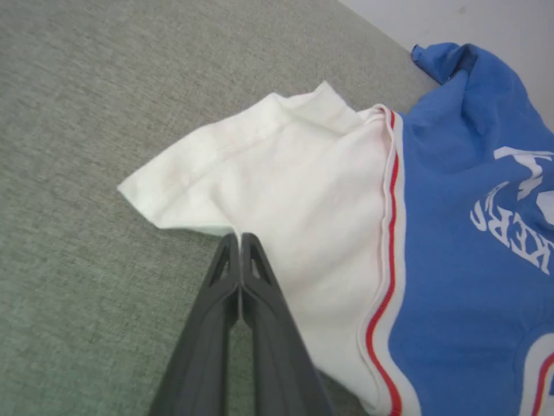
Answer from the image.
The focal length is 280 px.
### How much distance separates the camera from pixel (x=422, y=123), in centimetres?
Approximately 21.1 centimetres.

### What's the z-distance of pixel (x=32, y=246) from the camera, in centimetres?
That's 9.2 centimetres.

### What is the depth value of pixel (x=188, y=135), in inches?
The camera is 5.0 inches from pixel (x=188, y=135).

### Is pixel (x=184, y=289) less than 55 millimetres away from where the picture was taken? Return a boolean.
False

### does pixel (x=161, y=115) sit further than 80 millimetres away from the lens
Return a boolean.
True

